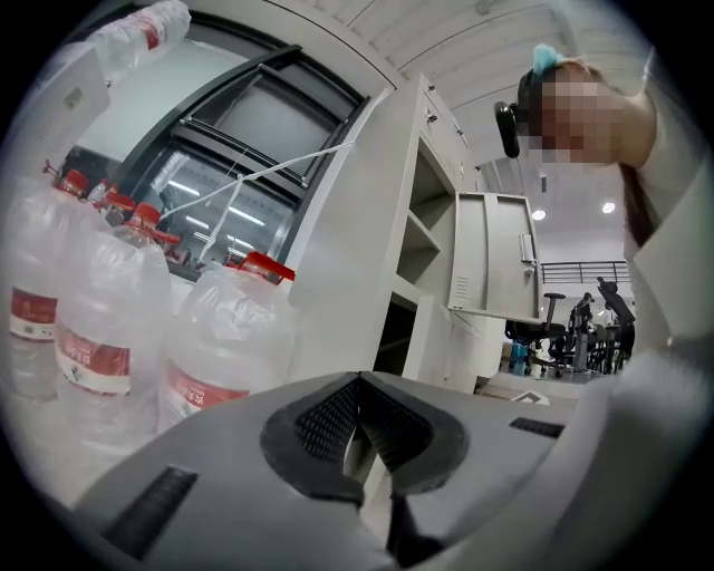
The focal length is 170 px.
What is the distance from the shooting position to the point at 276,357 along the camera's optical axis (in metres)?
0.299

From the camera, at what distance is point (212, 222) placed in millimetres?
667

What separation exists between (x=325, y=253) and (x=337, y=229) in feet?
0.239

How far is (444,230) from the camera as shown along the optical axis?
52.2cm

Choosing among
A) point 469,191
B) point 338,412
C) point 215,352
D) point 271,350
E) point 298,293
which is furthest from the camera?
point 469,191

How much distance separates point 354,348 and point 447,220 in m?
0.533

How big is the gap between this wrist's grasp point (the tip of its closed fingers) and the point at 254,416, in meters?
0.078

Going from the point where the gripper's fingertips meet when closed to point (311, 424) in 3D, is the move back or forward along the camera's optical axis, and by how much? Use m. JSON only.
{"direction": "back", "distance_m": 0.051}

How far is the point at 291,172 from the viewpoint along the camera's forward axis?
83.4 centimetres

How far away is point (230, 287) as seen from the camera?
266 millimetres

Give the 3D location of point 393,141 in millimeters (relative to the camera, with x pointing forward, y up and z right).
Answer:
(394, 419, 100)

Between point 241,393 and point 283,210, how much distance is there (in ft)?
3.038

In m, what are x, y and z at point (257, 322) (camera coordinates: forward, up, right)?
(0.272, -0.067, -0.181)

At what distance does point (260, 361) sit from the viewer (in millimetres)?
269

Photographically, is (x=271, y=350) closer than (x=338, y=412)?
No

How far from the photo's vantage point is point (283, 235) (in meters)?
0.860

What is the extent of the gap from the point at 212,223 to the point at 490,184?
6.226 m

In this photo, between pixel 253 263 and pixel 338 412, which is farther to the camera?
pixel 253 263

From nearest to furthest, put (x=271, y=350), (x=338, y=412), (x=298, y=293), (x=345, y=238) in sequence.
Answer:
(x=338, y=412) → (x=271, y=350) → (x=345, y=238) → (x=298, y=293)

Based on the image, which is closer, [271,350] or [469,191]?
[271,350]

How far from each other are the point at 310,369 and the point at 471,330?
595 millimetres

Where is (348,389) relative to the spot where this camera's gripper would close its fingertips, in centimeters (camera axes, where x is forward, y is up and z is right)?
(-1.9, -0.9, -1.4)

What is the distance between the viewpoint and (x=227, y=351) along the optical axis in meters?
0.232

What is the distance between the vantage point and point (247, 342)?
0.252 meters

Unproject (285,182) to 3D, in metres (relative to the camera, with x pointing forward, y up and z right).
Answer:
(0.819, 0.584, -0.414)

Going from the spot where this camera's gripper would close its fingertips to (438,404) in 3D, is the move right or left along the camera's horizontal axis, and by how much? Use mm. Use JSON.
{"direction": "right", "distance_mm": 26}

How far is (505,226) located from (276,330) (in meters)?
0.683
